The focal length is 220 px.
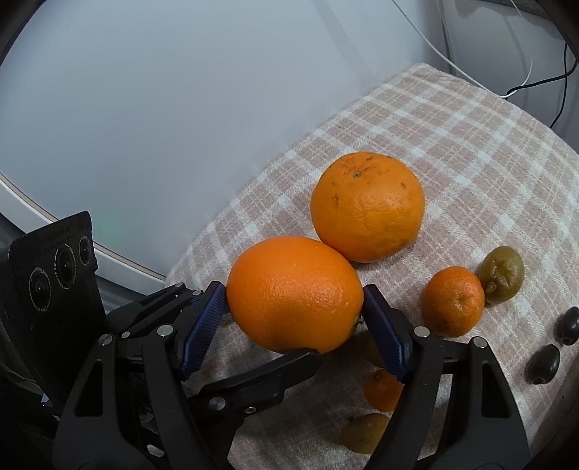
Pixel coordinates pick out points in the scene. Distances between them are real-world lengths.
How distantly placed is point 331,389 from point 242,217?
171mm

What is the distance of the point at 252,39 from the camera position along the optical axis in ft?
0.484

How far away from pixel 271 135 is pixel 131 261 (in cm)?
23.3

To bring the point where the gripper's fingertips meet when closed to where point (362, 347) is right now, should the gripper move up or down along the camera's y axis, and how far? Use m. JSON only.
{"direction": "down", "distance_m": 0.036}

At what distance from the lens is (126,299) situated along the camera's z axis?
0.820ft

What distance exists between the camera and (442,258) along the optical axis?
11.9cm

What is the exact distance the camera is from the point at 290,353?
0.084 m

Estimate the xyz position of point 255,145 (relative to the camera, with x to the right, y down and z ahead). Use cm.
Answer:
(-3.8, -8.8, 22.3)

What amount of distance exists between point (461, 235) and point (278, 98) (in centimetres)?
20.5

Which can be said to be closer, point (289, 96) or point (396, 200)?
point (396, 200)

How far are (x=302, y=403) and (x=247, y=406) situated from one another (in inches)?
2.79

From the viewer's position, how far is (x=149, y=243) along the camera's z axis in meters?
0.230

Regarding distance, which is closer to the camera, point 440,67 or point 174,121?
point 174,121

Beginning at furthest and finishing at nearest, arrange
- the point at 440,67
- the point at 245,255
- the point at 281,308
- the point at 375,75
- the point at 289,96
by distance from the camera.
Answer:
the point at 440,67, the point at 375,75, the point at 289,96, the point at 245,255, the point at 281,308

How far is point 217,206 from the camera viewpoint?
0.810ft

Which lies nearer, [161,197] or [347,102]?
[161,197]

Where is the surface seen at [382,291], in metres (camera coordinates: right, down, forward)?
(0.057, 0.040, 0.128)

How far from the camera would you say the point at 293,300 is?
0.292 ft

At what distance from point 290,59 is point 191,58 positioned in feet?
0.318

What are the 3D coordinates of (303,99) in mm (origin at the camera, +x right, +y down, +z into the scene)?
(13, -139, 213)

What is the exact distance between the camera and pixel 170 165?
19.1cm

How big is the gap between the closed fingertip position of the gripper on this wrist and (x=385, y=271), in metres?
0.061

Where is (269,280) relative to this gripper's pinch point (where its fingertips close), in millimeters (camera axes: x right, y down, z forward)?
(-11, -14, -35)

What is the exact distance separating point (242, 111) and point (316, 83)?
0.087 m

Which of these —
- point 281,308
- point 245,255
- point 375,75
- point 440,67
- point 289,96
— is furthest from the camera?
point 440,67

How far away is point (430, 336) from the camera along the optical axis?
6.6 centimetres

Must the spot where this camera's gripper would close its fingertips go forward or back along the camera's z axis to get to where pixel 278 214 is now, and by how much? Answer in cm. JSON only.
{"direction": "forward", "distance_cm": 6.9}
